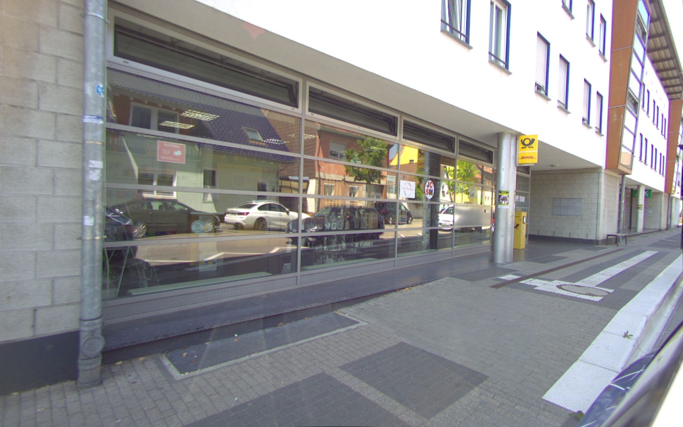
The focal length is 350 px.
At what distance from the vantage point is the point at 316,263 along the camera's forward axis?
7.14 m

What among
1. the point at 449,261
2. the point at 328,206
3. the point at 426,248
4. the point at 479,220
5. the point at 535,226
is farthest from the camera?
the point at 535,226

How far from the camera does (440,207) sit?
9.32 meters

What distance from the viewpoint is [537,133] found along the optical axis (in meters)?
8.30

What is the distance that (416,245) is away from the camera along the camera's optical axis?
28.8 ft

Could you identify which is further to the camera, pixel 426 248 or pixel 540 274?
pixel 426 248

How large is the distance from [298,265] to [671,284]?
7.01 meters

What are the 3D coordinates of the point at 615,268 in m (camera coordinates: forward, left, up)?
(7.88, -6.22, -1.28)

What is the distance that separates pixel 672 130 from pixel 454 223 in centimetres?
3006

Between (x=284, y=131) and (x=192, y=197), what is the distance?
2916 mm

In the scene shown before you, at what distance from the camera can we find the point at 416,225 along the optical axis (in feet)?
28.8

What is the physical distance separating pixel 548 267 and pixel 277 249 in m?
6.11

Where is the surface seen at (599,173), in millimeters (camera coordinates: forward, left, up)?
(14039, -10427, 1360)

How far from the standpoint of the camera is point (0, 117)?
2.42 meters

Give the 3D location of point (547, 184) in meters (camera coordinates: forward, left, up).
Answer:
(15.43, -9.20, 1.05)

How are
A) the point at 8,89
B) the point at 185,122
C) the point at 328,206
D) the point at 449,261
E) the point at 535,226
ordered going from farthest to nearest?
the point at 535,226 → the point at 449,261 → the point at 185,122 → the point at 328,206 → the point at 8,89

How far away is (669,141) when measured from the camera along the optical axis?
26743 mm

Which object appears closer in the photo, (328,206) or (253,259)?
(328,206)

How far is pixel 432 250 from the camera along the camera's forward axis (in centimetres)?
840

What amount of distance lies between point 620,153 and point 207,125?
15.1m

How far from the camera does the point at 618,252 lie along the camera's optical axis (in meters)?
11.4

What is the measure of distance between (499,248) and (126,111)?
27.8ft

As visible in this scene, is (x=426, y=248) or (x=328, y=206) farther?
(x=426, y=248)
